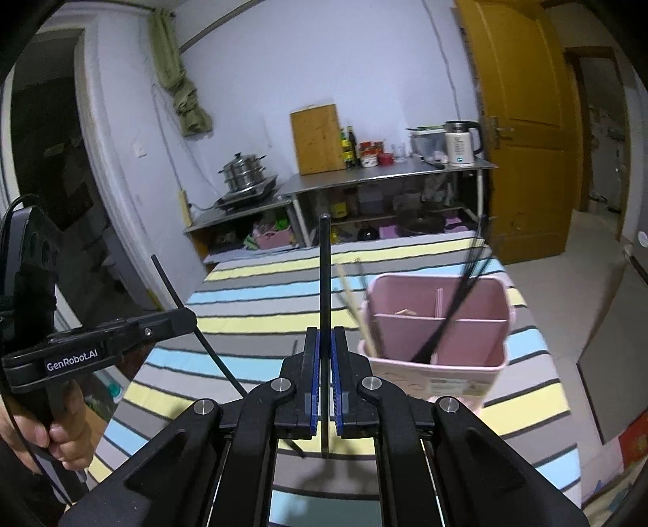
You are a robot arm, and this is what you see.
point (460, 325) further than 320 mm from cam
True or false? false
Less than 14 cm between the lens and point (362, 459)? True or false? false
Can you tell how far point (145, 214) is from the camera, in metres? 1.094 m
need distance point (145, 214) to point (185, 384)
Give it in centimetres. 114.9 cm
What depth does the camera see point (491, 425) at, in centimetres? 19.8 cm
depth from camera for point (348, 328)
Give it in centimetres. 39.8 cm
